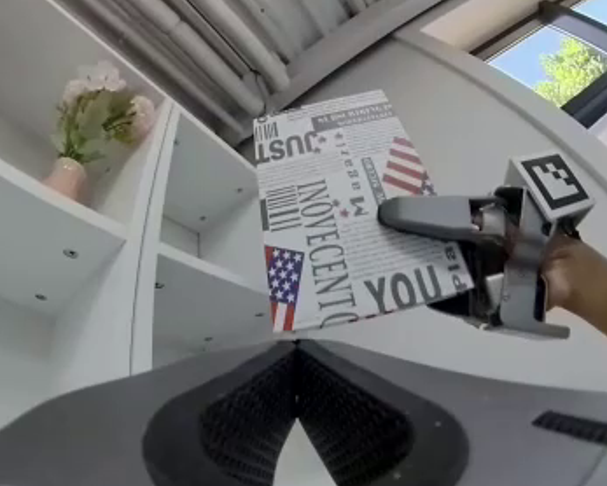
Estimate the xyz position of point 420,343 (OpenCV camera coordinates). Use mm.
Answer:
(293, 259, 631)

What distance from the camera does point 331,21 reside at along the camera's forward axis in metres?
1.15

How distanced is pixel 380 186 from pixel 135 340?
0.829 ft

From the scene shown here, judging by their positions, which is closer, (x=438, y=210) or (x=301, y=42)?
(x=438, y=210)

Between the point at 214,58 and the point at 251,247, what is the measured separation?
80.2 cm

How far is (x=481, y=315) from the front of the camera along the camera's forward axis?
195 mm

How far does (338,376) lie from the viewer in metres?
0.09

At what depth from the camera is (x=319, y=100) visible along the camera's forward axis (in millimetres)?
1239

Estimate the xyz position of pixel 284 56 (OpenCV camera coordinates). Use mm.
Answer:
(-104, -1045, 1258)

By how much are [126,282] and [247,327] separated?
0.28 m

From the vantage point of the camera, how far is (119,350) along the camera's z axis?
168mm

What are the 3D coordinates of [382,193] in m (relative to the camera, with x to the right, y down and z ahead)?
(0.076, -0.047, 0.245)

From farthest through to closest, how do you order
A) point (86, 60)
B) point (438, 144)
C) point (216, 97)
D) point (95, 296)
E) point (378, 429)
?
point (216, 97) > point (438, 144) > point (86, 60) > point (95, 296) > point (378, 429)

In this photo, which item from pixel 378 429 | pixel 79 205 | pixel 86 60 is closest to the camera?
pixel 378 429

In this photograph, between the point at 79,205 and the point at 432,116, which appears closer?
the point at 79,205

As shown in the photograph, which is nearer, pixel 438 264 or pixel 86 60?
pixel 438 264

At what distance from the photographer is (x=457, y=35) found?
108.1 centimetres

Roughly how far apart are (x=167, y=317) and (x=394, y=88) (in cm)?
116.8

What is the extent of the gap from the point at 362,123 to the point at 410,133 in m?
0.71

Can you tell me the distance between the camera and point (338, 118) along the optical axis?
0.976ft

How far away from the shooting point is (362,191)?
0.25 meters

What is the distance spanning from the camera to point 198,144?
472 mm

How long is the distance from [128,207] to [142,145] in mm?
136
